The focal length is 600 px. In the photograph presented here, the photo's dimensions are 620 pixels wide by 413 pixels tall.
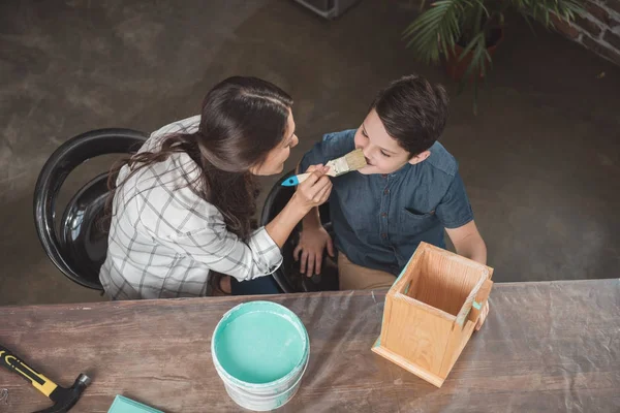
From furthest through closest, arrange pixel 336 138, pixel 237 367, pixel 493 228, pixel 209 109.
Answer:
pixel 493 228
pixel 336 138
pixel 209 109
pixel 237 367

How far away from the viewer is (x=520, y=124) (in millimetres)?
3027

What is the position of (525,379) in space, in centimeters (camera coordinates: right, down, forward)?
(46, 37, 129)

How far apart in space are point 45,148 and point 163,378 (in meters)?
2.02

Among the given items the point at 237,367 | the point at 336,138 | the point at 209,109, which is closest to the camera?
the point at 237,367

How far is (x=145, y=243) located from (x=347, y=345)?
614 millimetres

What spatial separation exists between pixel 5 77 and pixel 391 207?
245 centimetres

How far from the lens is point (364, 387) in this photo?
129 centimetres

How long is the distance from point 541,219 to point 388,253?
3.92 feet

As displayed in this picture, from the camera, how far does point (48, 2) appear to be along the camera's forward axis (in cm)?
357

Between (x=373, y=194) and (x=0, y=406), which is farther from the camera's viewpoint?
(x=373, y=194)

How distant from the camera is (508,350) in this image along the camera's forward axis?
4.39 feet

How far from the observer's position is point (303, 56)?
331cm

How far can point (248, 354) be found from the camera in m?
1.15

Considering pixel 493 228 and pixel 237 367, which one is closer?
pixel 237 367

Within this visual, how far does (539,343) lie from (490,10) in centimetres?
202

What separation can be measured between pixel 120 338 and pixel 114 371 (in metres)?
0.08

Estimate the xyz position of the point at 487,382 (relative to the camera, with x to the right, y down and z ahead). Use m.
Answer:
(0.38, 0.38, 1.29)

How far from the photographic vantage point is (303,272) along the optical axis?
188cm

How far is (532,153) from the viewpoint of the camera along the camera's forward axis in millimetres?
2928

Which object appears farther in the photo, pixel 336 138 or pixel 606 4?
pixel 606 4

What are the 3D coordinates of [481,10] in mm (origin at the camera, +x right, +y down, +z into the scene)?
(750, -859, 2650)

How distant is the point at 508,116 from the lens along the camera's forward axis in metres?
3.06
